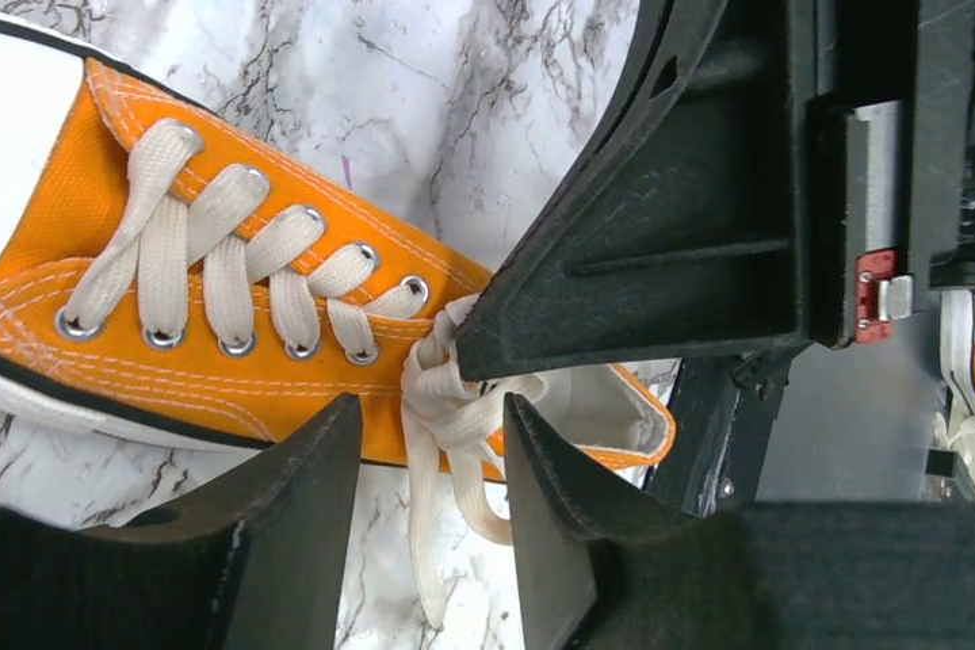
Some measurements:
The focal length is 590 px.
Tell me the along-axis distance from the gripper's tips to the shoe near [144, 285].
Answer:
1.1 cm
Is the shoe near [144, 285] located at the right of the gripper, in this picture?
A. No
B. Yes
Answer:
A.
